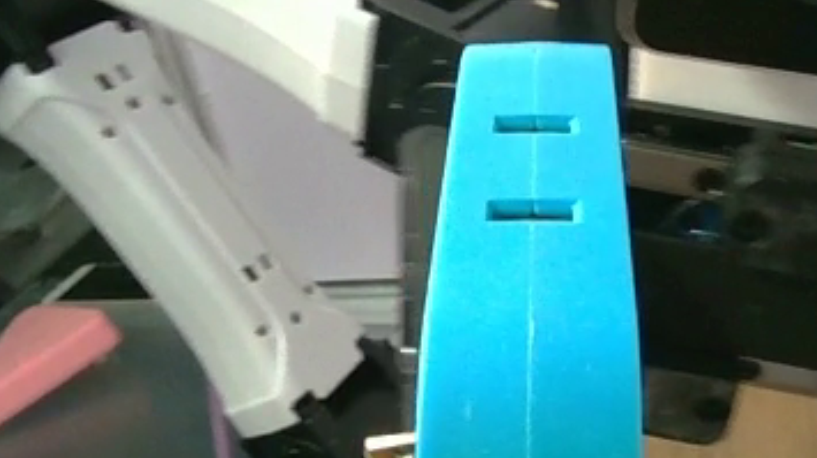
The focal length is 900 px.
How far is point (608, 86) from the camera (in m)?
0.09
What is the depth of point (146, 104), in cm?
39.4
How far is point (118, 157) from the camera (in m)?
0.38
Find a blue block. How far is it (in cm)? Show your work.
Pixel: (528, 348)
Edges: (417, 386), (640, 386)
Span in pixels = 640 - 417 = 223 px
Real span ≈ 1.7 cm
Depth = focal length × real span / span in pixels = 900 × 1.7 / 223 = 6.9 cm
